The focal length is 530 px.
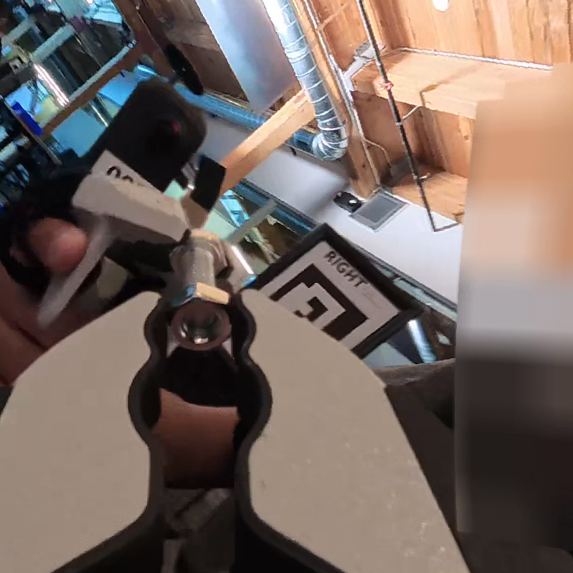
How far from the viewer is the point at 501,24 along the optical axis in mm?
3760

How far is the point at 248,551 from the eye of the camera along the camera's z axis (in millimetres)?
69

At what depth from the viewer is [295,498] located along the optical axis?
0.072 metres

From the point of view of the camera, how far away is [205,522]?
1.465 feet

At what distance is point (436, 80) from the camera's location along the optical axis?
4.107 metres

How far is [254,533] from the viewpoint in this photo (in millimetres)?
67

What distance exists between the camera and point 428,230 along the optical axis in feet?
16.463

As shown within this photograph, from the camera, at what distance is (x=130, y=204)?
17.0cm

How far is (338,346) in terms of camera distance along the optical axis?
10.7 centimetres
